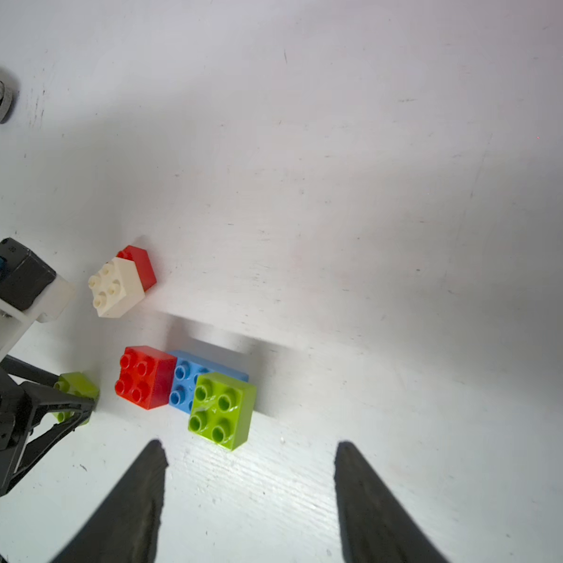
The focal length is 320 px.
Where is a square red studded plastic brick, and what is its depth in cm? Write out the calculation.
Pixel: (143, 385)
Edges: (120, 372), (172, 382)
Span in pixels = √((172 - 120)² + (382 - 372)²) = 53 px
True span ≈ 3.6 cm
Distance from the camera = focal length × true span / span in pixels = 320 × 3.6 / 53 = 21.7 cm
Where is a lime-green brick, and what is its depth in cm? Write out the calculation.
Pixel: (224, 395)
Edges: (192, 404), (251, 416)
Span in pixels = √((251 - 192)² + (416 - 404)²) = 60 px
True span ≈ 3.5 cm
Distance from the camera = focal length × true span / span in pixels = 320 × 3.5 / 60 = 18.7 cm
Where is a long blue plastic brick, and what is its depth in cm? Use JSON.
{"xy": [193, 364], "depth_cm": 21.4}
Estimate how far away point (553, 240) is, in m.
0.152
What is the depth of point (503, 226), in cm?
16.2
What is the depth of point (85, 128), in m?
0.337
